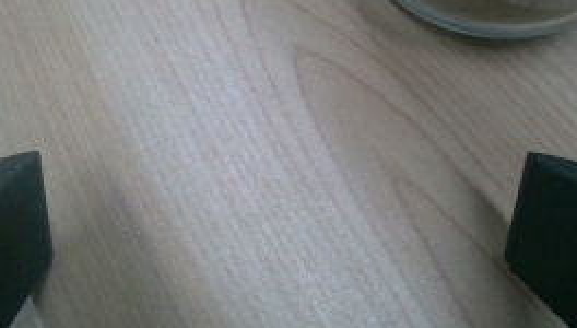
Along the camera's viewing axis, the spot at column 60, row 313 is 13 centimeters out.
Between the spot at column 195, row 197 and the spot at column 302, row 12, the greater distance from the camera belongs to the spot at column 302, row 12.
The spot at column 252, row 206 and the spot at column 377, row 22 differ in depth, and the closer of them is the spot at column 252, row 206.
